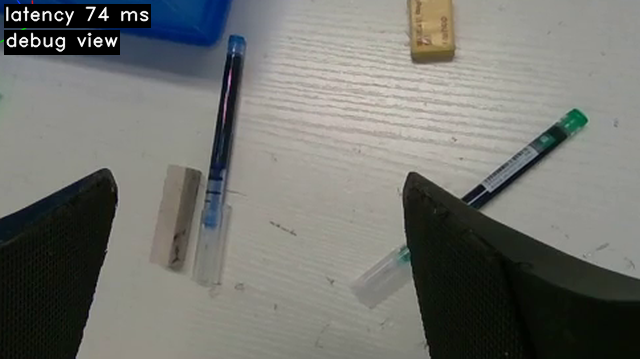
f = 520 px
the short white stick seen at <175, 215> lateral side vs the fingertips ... Left
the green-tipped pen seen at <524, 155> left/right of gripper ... Right
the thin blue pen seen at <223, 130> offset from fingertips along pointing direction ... 10.3 centimetres
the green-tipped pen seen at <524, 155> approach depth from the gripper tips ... 6.7 centimetres
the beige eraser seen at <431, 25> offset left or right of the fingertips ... 8.4 centimetres to the right
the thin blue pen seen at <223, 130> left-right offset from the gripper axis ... 2.7 centimetres to the left
